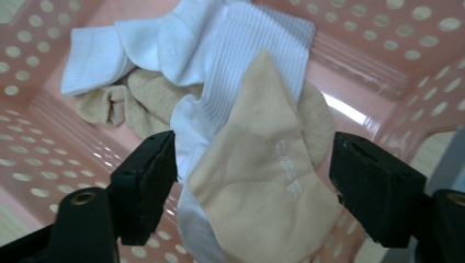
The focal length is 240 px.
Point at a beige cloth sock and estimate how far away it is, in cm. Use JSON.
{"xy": [270, 205], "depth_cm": 15.7}
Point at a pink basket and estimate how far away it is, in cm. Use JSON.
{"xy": [386, 70], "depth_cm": 17.6}
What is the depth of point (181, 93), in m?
0.17
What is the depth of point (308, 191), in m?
0.16
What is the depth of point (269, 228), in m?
0.15
